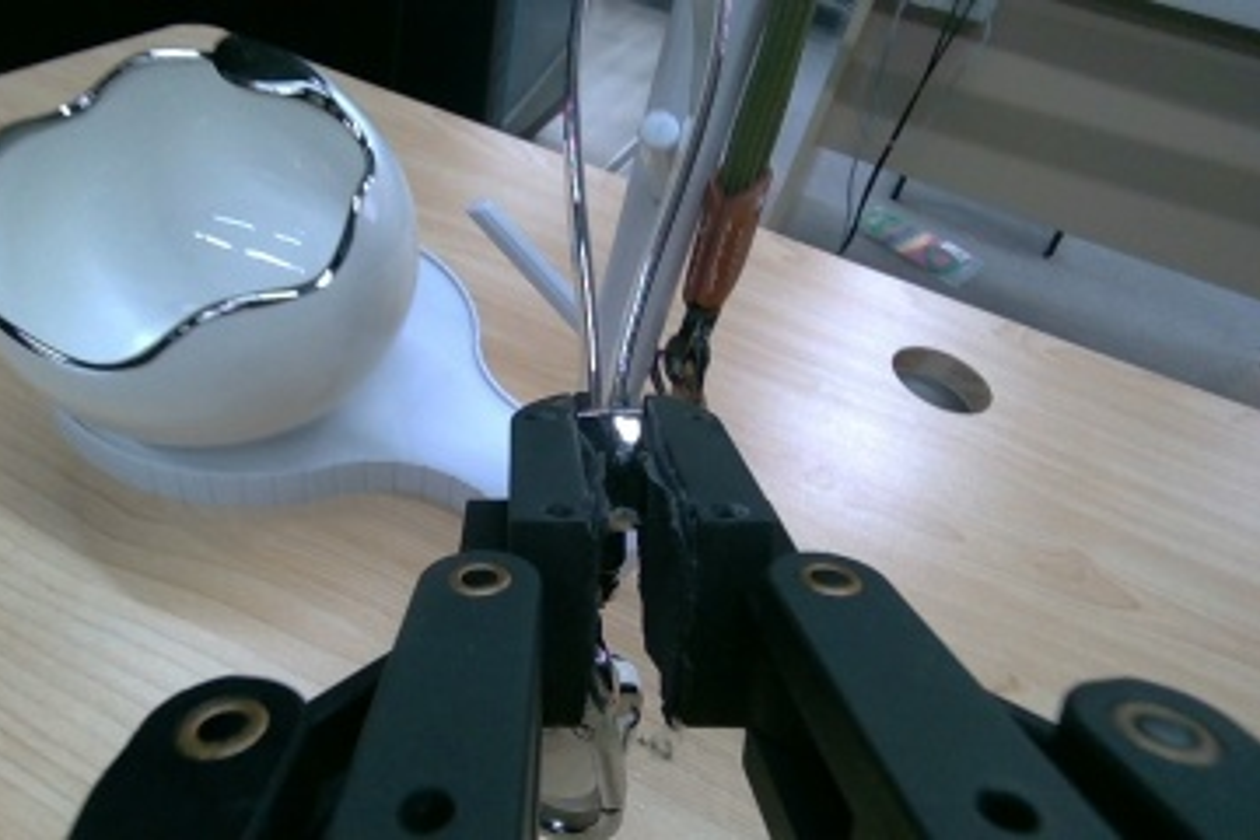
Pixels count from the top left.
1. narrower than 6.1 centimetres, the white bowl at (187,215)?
no
